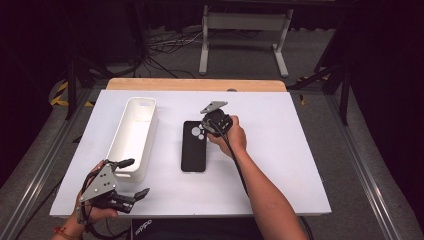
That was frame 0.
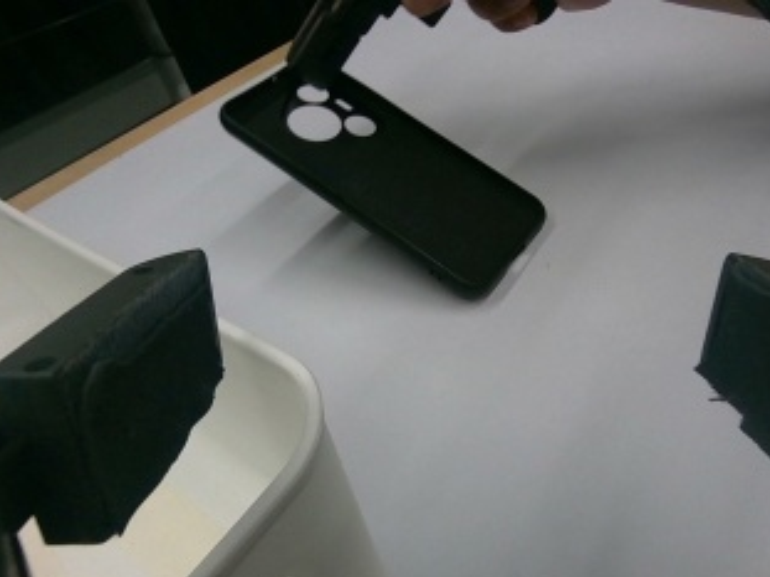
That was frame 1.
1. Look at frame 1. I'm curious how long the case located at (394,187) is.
approximately 16.5 centimetres
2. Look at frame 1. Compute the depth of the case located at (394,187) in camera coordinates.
approximately 27.0 centimetres
